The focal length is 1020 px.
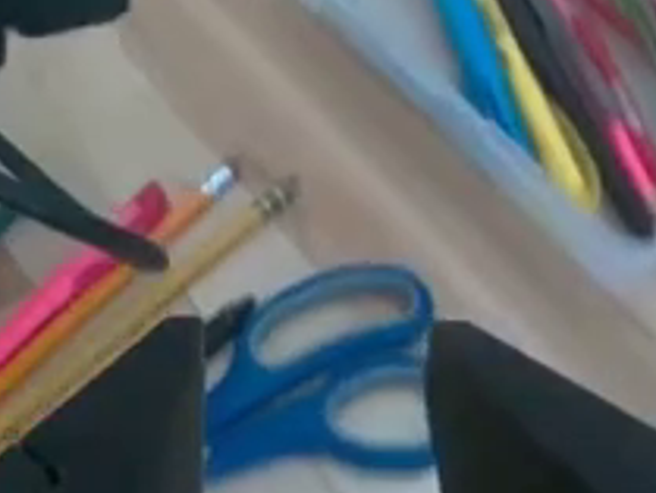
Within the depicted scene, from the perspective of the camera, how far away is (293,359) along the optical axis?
0.358 meters

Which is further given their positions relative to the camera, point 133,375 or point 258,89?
point 258,89

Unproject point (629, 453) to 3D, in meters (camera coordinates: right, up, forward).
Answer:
(0.021, -0.015, 0.077)

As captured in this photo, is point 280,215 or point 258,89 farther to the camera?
point 258,89

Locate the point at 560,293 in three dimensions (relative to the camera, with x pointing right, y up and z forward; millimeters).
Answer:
(82, -16, 380)

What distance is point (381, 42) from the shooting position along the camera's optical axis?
39.6 centimetres

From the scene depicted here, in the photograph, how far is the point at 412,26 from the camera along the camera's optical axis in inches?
17.09

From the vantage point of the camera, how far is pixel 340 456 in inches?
13.36

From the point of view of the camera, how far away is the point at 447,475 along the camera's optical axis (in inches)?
4.00

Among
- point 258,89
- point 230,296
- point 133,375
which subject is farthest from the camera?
point 258,89

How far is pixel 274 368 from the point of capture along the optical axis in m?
0.350

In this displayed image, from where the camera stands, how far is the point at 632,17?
0.424 meters

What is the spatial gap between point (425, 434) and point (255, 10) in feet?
0.652

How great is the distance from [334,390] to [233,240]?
7.1 cm

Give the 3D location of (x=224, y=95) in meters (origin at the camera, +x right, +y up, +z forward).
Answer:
(-0.044, 0.063, 0.417)

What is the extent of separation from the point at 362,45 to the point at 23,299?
0.555 ft

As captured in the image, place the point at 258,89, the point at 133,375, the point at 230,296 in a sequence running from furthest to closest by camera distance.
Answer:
1. the point at 258,89
2. the point at 230,296
3. the point at 133,375

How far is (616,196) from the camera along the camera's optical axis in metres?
0.388

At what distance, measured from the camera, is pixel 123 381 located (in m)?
0.087

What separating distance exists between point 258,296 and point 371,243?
4.8cm

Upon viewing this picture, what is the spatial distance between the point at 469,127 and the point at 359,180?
0.159ft

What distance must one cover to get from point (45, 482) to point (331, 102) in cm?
35.8
